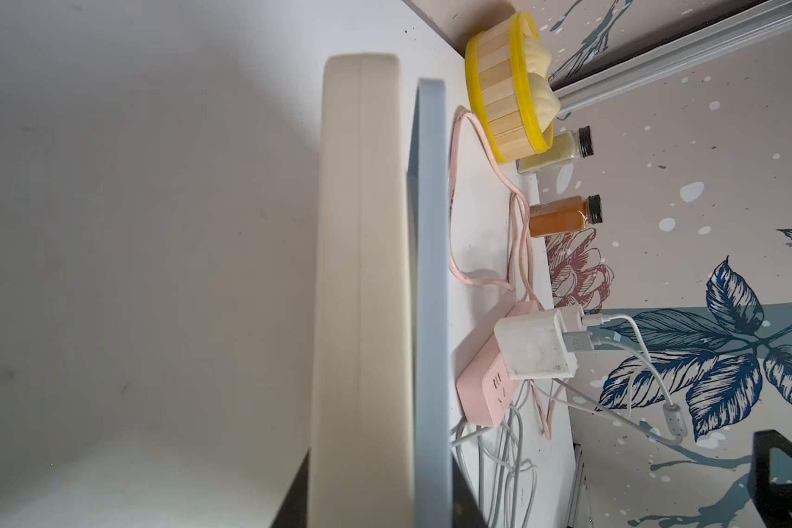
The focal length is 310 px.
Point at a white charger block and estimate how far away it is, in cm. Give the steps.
Position in the image: (536, 356)
Endpoints: (529, 314), (541, 378)
Apparent size = √((541 - 529)² + (378 - 314)²) = 65 px
Real size ≈ 5.7 cm
Distance from the camera = focal length × real size / apparent size = 310 × 5.7 / 65 = 27.2 cm
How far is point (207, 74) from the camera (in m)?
0.138
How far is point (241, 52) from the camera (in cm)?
15.3
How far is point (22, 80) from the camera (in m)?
0.095
